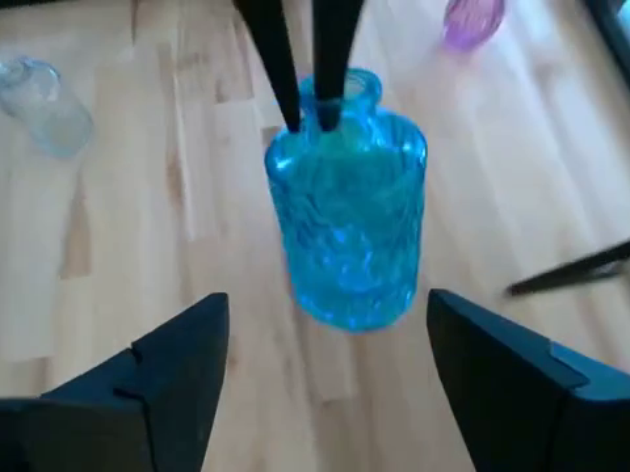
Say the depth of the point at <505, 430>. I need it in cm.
7.6 cm.

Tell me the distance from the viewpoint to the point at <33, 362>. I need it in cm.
36.3 cm.

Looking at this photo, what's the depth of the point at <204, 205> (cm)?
42.2 cm.

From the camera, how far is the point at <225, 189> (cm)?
42.9 cm.

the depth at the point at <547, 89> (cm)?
48.7 cm.

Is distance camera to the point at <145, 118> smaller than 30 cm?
No.

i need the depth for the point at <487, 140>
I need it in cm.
46.2 cm.

